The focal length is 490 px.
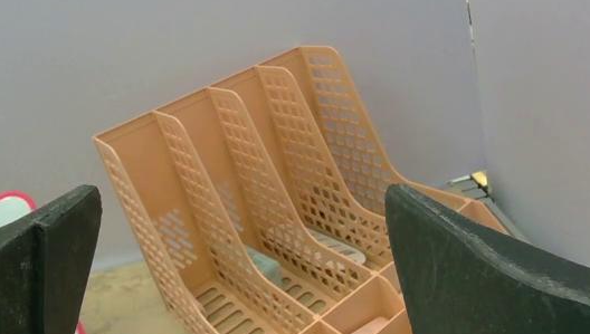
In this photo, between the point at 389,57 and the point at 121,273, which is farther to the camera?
the point at 121,273

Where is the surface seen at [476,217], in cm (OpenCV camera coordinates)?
(20.6, 5.7, 58.2)

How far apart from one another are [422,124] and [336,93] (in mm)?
177

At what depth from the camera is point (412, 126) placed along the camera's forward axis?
775mm

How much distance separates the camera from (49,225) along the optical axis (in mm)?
106

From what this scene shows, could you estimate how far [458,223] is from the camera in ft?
0.370

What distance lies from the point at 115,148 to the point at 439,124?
48.9cm

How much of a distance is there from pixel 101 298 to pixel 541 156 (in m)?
0.642

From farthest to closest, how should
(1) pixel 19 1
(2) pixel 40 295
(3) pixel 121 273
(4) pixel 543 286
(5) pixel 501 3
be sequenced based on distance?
(3) pixel 121 273, (1) pixel 19 1, (5) pixel 501 3, (2) pixel 40 295, (4) pixel 543 286

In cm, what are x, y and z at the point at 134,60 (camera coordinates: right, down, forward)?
(-23.7, -15.7, 69.1)

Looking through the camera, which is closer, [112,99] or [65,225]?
[65,225]

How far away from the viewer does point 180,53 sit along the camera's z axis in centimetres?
69.3

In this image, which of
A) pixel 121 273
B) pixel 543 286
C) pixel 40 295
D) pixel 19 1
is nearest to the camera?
pixel 543 286

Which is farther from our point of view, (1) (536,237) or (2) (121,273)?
(2) (121,273)

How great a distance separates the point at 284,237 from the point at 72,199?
53.1cm

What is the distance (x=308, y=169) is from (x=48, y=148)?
41.7 cm

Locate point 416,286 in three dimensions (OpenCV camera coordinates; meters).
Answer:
(0.030, 0.030, 0.129)

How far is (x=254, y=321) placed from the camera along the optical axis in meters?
0.607

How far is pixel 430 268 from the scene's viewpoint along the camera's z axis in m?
0.120

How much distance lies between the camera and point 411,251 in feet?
0.434

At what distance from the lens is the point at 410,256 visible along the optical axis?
132 mm

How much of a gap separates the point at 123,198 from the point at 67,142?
0.822 ft

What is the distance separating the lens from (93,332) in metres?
0.664
